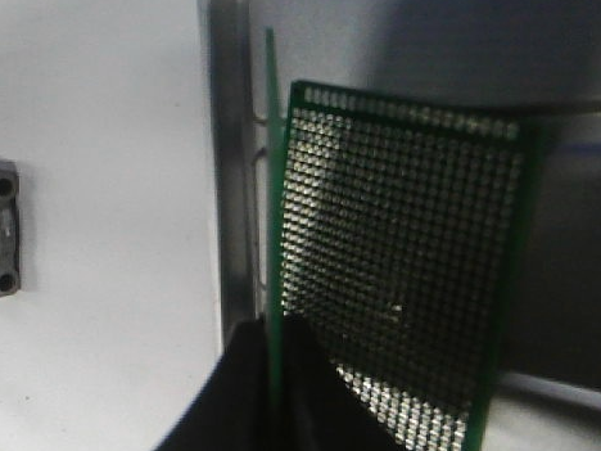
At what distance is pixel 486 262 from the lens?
0.13 meters

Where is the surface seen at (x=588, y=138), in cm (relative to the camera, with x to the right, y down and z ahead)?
(5.0, -1.5, 11.4)

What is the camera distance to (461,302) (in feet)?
0.43

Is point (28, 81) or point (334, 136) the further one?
point (28, 81)

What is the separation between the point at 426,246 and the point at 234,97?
64mm

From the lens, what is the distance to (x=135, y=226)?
0.681ft

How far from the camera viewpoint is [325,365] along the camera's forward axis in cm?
9.4

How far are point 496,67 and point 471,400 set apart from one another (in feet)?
0.22

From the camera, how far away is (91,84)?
213 millimetres

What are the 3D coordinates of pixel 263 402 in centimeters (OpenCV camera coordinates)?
(-0.5, 2.6, 9.3)

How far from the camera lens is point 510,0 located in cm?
11.9

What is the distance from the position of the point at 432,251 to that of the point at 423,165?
18 mm

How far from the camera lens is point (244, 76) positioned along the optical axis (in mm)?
162

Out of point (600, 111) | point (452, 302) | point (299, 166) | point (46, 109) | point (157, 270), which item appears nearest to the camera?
point (600, 111)

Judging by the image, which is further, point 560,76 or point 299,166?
point 299,166

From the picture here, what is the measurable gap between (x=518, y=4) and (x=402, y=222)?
48mm

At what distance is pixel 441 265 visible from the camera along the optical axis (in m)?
0.13

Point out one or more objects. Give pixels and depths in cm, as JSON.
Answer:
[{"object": "thin green circuit board", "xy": [279, 186], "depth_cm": 13.9}, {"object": "tray", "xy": [225, 132], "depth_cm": 16.4}]
